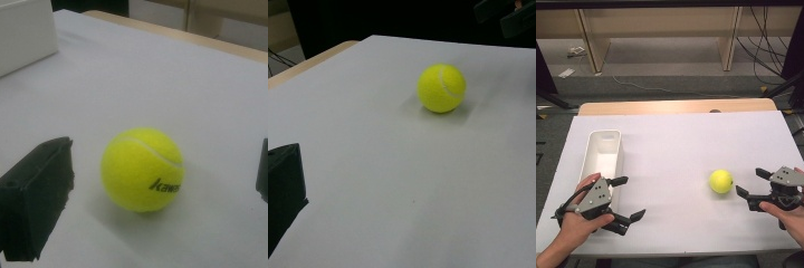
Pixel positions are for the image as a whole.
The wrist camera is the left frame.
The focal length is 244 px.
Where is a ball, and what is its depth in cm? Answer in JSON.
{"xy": [142, 169], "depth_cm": 16.9}
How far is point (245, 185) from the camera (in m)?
0.229
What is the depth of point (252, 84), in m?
0.357
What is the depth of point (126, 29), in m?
0.524
